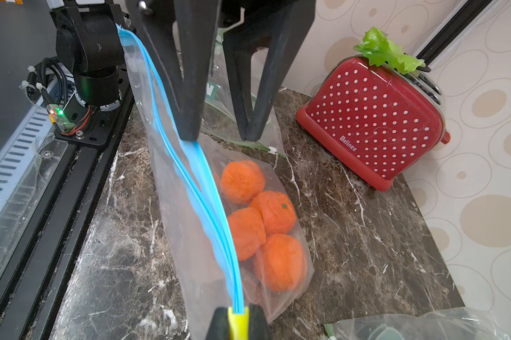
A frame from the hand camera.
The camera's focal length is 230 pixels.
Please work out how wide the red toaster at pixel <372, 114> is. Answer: About 23.9 cm
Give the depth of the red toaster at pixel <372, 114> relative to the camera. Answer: About 45.9 cm
